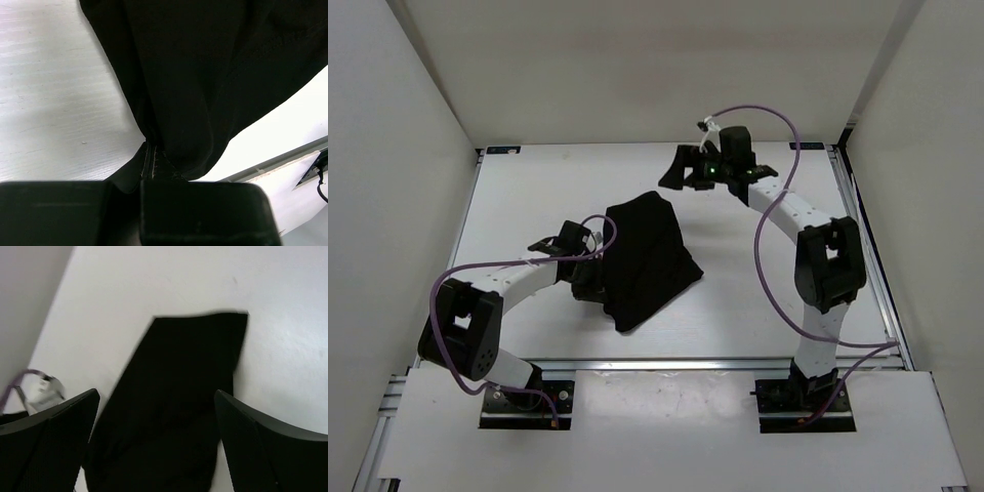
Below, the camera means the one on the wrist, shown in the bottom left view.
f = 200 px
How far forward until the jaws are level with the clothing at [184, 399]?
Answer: Approx. 85 mm.
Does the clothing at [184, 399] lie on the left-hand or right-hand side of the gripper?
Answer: Going by the photo, right.
